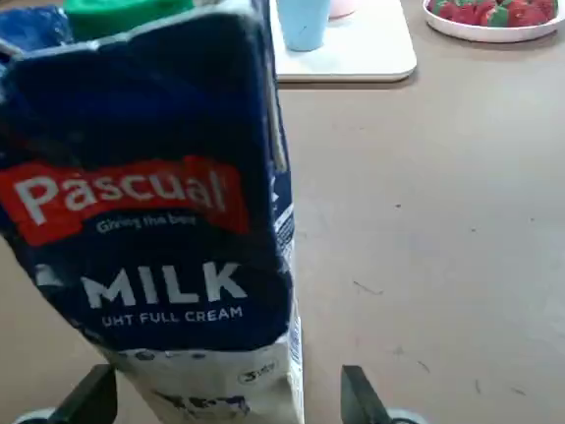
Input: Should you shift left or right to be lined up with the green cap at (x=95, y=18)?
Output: Left
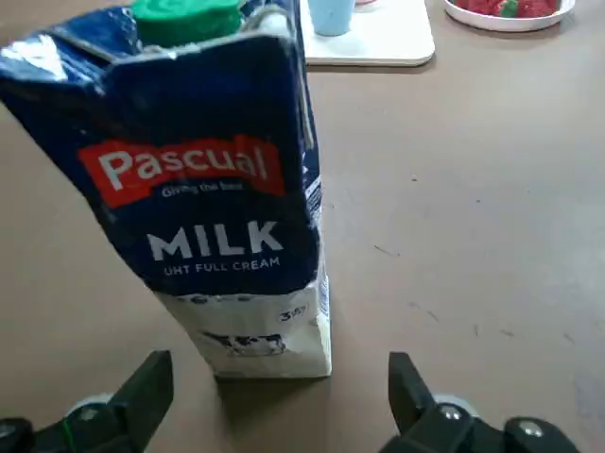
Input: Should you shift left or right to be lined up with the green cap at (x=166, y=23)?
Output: Left
